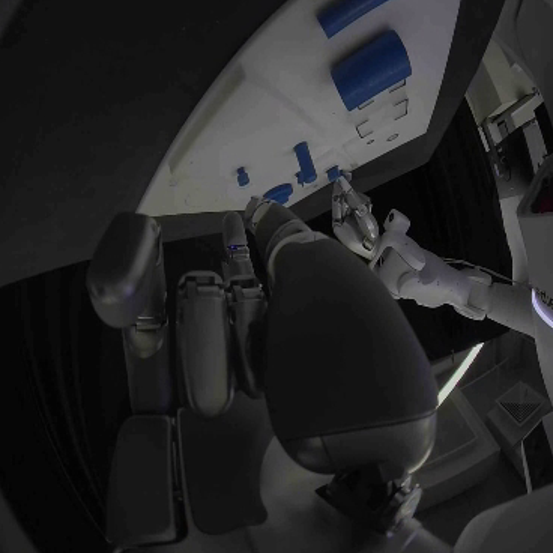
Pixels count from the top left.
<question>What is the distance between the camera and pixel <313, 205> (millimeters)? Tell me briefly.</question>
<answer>The z-distance from the camera to pixel <313, 205> is 625 millimeters.</answer>
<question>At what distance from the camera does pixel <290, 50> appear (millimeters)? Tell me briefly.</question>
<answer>The estimated depth of pixel <290, 50> from the camera is 105 millimeters.</answer>
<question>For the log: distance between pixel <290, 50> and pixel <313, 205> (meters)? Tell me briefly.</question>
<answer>Measured point to point, pixel <290, 50> and pixel <313, 205> are 0.534 meters apart.</answer>
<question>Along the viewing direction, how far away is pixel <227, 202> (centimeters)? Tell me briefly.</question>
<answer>From the lens, pixel <227, 202> is about 33.6 centimeters away.</answer>
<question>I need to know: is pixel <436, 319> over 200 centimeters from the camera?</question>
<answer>No</answer>
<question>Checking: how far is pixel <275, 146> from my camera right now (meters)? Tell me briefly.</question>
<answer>Measured from the camera, pixel <275, 146> is 0.199 meters away.</answer>
